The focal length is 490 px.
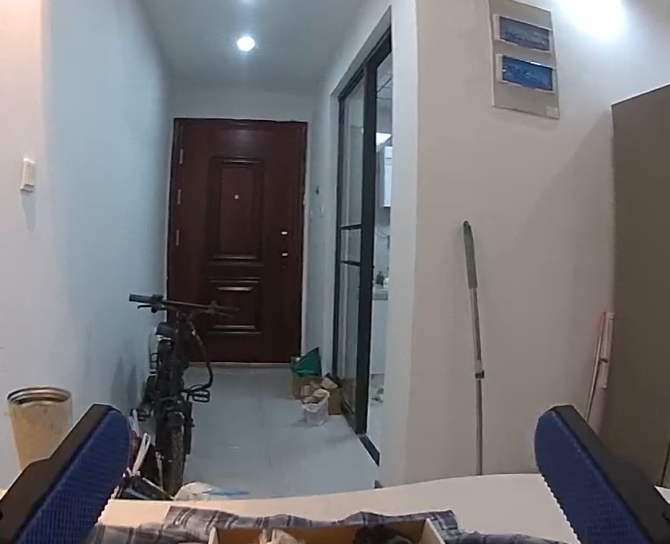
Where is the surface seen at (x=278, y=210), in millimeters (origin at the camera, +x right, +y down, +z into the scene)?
(-505, -554, 4335)

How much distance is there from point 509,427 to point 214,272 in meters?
3.082

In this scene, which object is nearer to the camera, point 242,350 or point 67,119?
point 67,119

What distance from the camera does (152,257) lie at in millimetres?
3510

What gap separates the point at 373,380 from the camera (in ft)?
9.568

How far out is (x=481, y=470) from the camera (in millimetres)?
1748

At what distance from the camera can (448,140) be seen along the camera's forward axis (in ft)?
5.612

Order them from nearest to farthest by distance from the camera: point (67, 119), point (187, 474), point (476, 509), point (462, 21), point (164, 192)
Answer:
point (476, 509) < point (67, 119) < point (462, 21) < point (187, 474) < point (164, 192)

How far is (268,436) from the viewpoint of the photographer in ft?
8.947

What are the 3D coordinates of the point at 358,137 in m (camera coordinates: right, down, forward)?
(0.145, -0.815, 2.893)

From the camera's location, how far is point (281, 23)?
2.750 meters

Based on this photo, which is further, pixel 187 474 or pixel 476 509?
pixel 187 474

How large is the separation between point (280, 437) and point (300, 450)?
21.2cm

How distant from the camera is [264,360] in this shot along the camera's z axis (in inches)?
171.38

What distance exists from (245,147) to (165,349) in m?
2.265

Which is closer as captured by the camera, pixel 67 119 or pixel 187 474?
pixel 67 119

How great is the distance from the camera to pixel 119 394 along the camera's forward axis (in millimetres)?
2416

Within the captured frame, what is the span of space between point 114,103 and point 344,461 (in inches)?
84.58

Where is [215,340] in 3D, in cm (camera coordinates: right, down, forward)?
(-106.4, 61.2, 425.4)

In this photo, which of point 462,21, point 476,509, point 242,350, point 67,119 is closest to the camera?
point 476,509

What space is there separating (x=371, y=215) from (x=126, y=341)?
5.225 feet

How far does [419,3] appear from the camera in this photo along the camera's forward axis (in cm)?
167.0

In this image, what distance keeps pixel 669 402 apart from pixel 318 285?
2.802 meters
